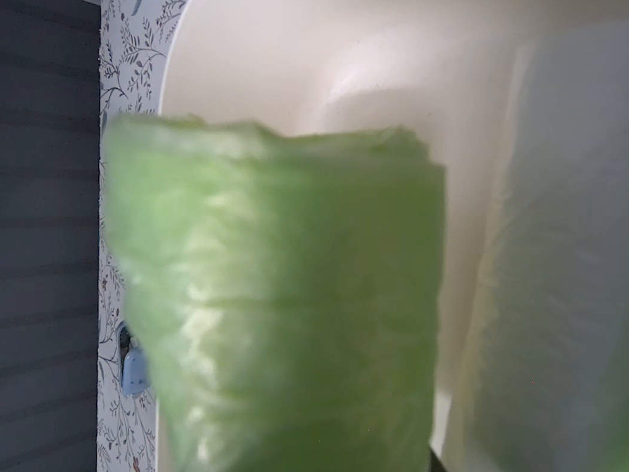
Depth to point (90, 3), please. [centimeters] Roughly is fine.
Somewhere near 49 centimeters.
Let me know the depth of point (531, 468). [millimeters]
That's 88 millimeters.
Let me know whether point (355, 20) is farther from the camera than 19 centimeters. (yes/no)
No
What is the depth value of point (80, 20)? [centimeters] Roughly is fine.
That's 48 centimeters.
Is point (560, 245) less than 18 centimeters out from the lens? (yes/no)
Yes
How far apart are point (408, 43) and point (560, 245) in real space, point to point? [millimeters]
My estimate is 89 millimeters.
